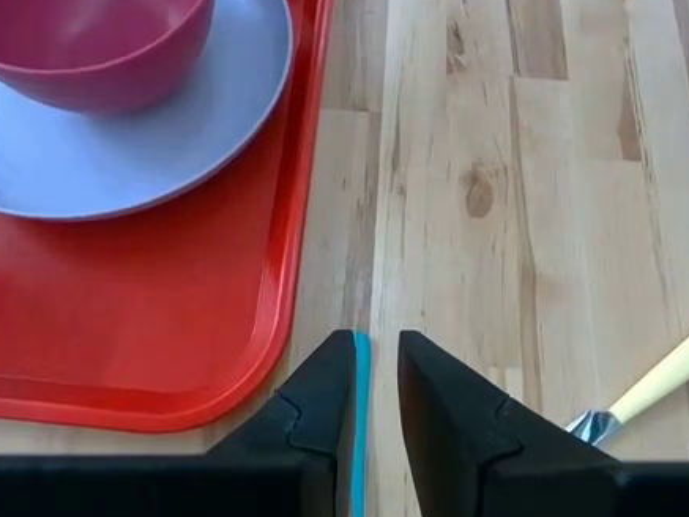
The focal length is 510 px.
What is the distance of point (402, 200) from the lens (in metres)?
0.33

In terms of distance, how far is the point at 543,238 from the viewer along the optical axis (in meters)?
0.32

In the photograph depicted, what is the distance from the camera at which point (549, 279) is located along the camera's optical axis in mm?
310

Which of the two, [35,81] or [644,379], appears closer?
[35,81]

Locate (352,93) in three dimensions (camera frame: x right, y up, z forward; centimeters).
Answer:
(0.5, 11.4, 35.6)

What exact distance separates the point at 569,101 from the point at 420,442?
34.0cm

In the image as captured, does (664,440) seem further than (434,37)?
No

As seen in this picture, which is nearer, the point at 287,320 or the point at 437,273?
the point at 287,320

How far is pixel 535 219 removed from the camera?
0.33 meters

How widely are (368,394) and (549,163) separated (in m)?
0.19

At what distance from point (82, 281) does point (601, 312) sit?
1.004 ft

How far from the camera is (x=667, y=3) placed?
0.40 metres

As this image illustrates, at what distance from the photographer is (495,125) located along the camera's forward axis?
35.1cm

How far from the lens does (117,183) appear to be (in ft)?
1.03

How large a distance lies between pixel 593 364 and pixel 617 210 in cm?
10.4

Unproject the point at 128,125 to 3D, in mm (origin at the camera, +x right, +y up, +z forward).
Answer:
(-140, 86, 331)

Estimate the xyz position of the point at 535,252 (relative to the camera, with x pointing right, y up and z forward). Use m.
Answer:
(0.117, 0.003, 0.316)

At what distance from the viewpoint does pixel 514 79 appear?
1.202 ft

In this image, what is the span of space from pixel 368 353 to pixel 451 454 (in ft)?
0.71

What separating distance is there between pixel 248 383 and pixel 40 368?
120 millimetres

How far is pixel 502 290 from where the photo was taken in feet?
1.00

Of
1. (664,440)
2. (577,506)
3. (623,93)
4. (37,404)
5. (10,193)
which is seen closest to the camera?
(577,506)

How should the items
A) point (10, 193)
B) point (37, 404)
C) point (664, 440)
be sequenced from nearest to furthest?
point (37, 404) < point (664, 440) < point (10, 193)
